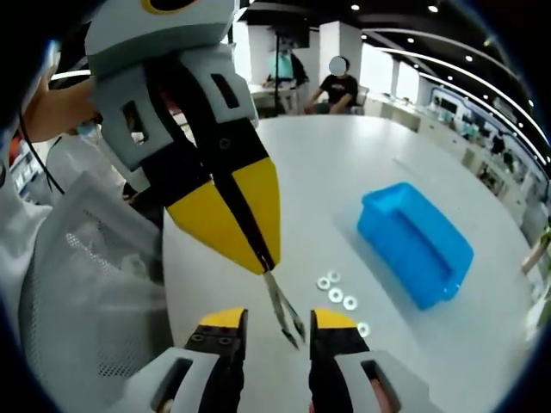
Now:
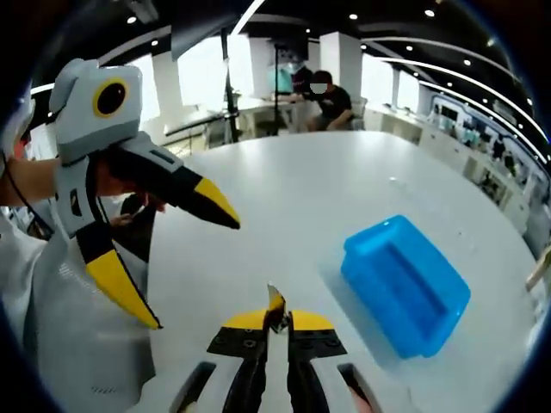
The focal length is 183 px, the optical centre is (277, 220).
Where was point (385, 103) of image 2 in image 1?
[384, 93]
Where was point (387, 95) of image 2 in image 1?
[386, 85]
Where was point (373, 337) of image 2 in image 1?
[392, 288]
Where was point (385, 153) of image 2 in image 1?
[386, 136]
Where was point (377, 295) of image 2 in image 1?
[394, 245]
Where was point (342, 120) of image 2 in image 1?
[341, 105]
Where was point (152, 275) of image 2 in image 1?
[169, 239]
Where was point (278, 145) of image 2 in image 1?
[284, 125]
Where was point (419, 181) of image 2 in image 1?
[419, 162]
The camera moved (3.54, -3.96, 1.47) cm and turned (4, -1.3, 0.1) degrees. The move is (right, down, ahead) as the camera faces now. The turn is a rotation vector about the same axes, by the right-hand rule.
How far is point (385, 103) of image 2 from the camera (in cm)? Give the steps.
Match in image 1: (384, 93)
Lens distortion: too large to triangulate
Estimated depth: about 327.0 cm
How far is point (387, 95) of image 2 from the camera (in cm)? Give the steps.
Match in image 1: (386, 85)
Lens distortion: too large to triangulate
Estimated depth: about 327.0 cm
